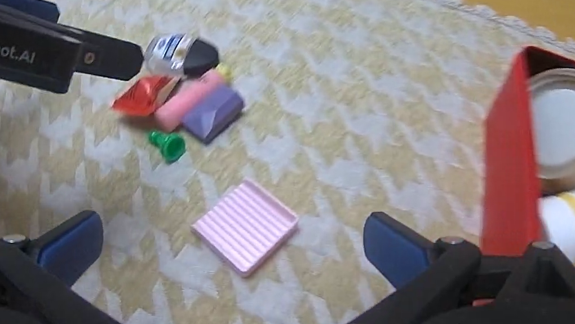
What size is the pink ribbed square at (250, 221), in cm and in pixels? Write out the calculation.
Actual span ≈ 4.4 cm
Endpoints: (217, 254), (276, 197)
Apparent span = √((276 - 217)² + (254 - 197)²) = 82 px
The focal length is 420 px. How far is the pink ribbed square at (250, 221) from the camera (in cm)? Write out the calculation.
Distance from the camera = focal length × actual span / apparent span = 420 × 4.4 / 82 = 22.5 cm
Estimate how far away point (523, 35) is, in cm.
32.3
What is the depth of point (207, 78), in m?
0.279
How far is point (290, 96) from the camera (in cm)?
28.4
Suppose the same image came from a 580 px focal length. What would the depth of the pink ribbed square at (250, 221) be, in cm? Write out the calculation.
Distance from the camera = focal length × actual span / apparent span = 580 × 4.4 / 82 = 31.1 cm
